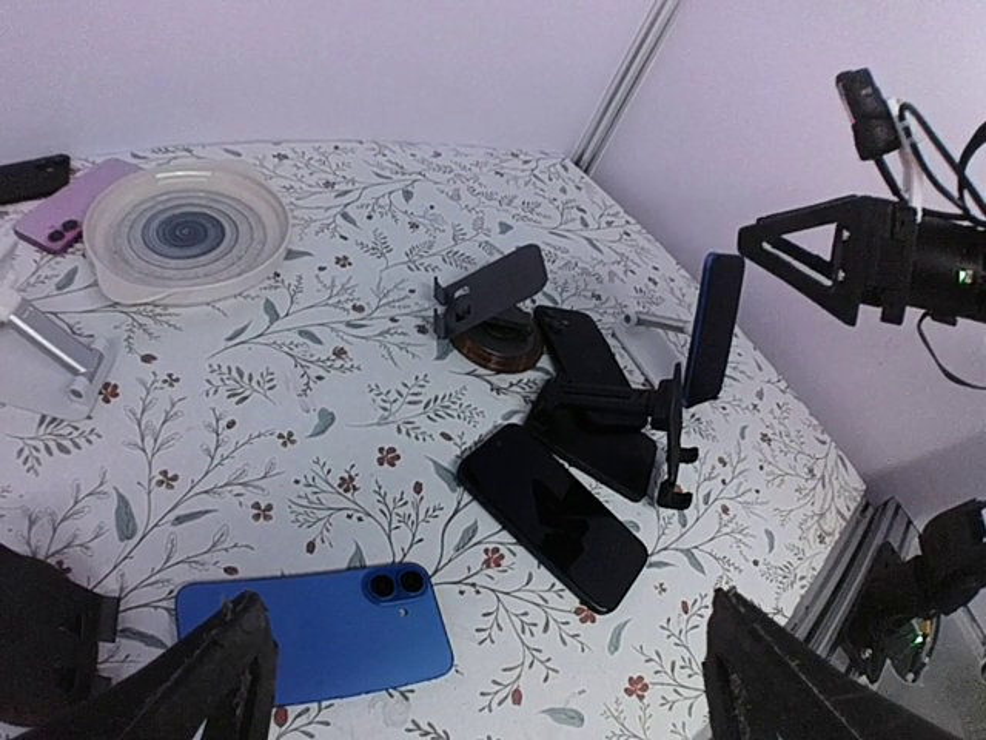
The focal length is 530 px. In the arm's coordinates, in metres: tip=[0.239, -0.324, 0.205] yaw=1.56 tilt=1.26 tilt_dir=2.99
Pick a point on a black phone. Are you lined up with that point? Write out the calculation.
Black phone: at (512, 474)
Going straight down, the gripper lands at: (342, 713)
Offset right in the picture ≈ 0.095 m
Offset up in the picture ≈ 0.170 m
Picture right, in the arm's axes = (cos(yaw), sin(yaw)) = (cos(1.56), sin(1.56)) = (0.011, 1.000)
Picture up, in the arm's axes = (-sin(yaw), cos(yaw)) = (-1.000, 0.011)
Move = offset right · picture right + offset up · picture up = 0.095 · (0.011, 1.000) + 0.170 · (-1.000, 0.011) = (-0.169, 0.097) m
Goal = tip + move = (0.239, -0.324) + (-0.169, 0.097) = (0.070, -0.227) m
Length of the move = √((-0.169)² + 0.097²) = 0.195 m
Lined up (within 0.02 m)? 0.195 ≥ 0.02, so no
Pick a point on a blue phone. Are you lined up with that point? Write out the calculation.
Blue phone: at (361, 631)
Going straight down, the gripper lands at: (342, 713)
Offset right in the picture ≈ 0.006 m
Offset up in the picture ≈ 0.046 m
Picture right, in the arm's axes = (cos(yaw), sin(yaw)) = (cos(1.56), sin(1.56)) = (0.011, 1.000)
Picture up, in the arm's axes = (-sin(yaw), cos(yaw)) = (-1.000, 0.011)
Move = offset right · picture right + offset up · picture up = 0.006 · (0.011, 1.000) + 0.046 · (-1.000, 0.011) = (-0.046, 0.007) m
Goal = tip + move = (0.239, -0.324) + (-0.046, 0.007) = (0.193, -0.317) m
Length of the move = √((-0.046)² + 0.007²) = 0.047 m
Lined up (within 0.02 m)? 0.047 ≥ 0.02, so no
